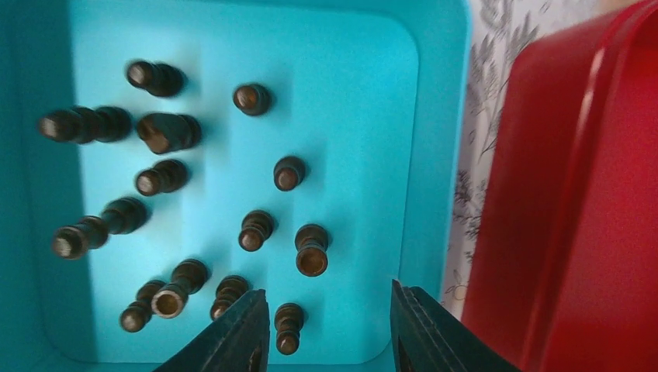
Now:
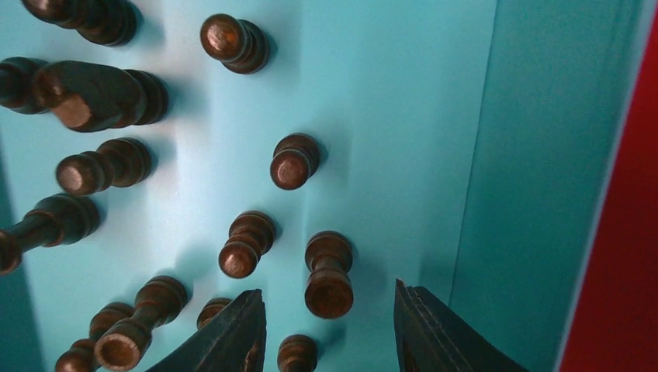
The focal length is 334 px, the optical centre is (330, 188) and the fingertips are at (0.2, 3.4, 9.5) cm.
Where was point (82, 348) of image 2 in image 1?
[137, 306]
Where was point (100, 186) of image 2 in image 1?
[161, 190]
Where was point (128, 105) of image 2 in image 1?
[183, 137]
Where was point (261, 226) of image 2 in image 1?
[264, 220]
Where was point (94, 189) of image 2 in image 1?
[157, 191]
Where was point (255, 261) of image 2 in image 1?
[262, 241]
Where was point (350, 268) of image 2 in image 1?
[327, 247]
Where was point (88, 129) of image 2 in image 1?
[163, 153]
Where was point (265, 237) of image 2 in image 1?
[267, 227]
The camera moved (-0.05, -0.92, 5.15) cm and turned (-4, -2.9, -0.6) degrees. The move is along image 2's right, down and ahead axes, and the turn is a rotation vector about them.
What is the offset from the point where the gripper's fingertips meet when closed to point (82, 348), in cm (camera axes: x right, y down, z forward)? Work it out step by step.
Same point in image 1: (137, 306)
Lens distortion: small
Without the rotation = (137, 306) rotated by (4, 2.9, 0.6) degrees = (162, 276)
Parallax in x = 162 - 82 = 80 px
Pixels from centre = 162 - 330 = -168 px
Depth = (focal length × move right - pixels from centre × move ahead) / parallax = (334 × (-0.05) - (-168) × 5.15) / 80 = (-16.7 - (-865.2)) / 80 = 848.5 / 80 = 10.6 cm
Right of the camera = (x - centre x) × depth / focal length = (82 - 330) × 10.6 / 334 = -7.9 cm
Down from the camera = (y - centre y) × depth / focal length = (348 - 188) × 10.6 / 334 = 5.1 cm
From the fingertips = (right, down, depth) - fingertips = (-7.9, 5.1, 10.6) - (0.2, 3.4, 9.5) = (-8.1, 1.7, 1.1) cm
If I closed now, would that point be between the fingertips? no
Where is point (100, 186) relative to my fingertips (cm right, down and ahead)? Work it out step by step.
Same point in image 1: (161, 190)
Lens distortion: small
Without the rotation = (161, 190) rotated by (4, 2.9, 0.6) degrees = (181, 165)
Parallax in x = 181 - 100 = 81 px
Pixels from centre = 181 - 330 = -149 px
Depth = (focal length × move right - pixels from centre × move ahead) / parallax = (334 × (-0.05) - (-149) × 5.15) / 81 = (-16.7 - (-767.35)) / 81 = 750.65 / 81 = 9.3 cm
Right of the camera = (x - centre x) × depth / focal length = (100 - 330) × 9.3 / 334 = -6.4 cm
Down from the camera = (y - centre y) × depth / focal length = (186 - 188) × 9.3 / 334 = -0.1 cm
From the fingertips = (right, down, depth) - fingertips = (-6.4, -0.1, 9.3) - (0.2, 3.4, 9.5) = (-6.6, -3.5, -0.2) cm
If I closed now, would that point be between the fingertips? no
